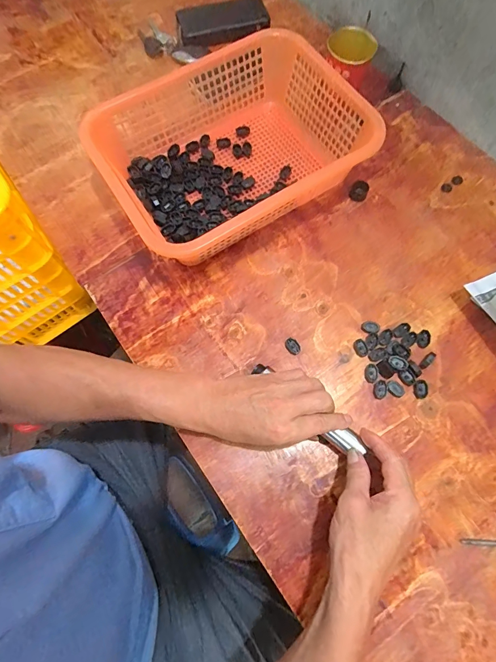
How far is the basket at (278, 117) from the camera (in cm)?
48.7
